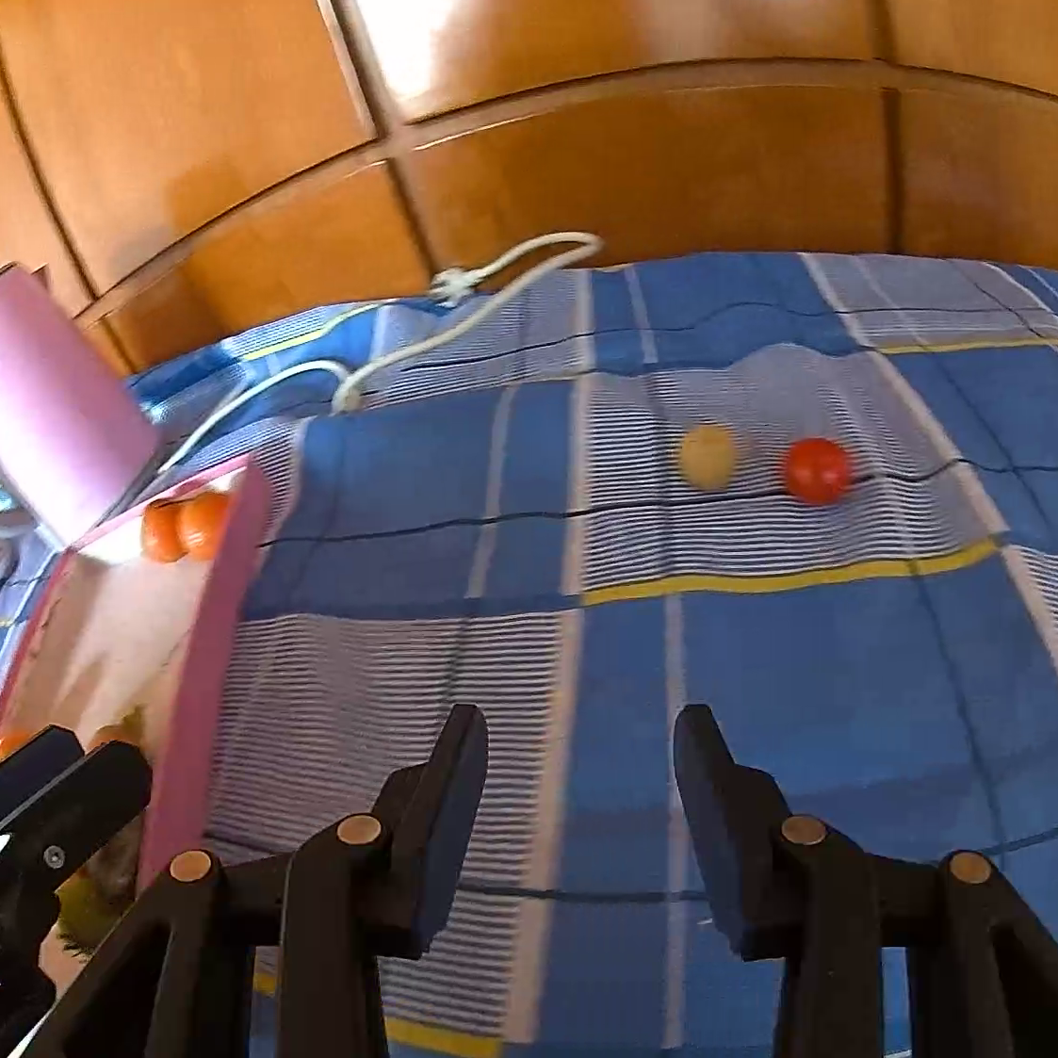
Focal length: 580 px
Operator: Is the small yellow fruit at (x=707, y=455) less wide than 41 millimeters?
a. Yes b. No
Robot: a
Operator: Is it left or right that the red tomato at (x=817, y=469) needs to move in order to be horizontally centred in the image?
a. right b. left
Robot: b
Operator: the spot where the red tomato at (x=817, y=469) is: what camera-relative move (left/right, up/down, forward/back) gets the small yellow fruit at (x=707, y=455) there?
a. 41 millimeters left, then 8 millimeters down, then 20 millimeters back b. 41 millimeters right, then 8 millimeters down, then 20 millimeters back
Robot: b
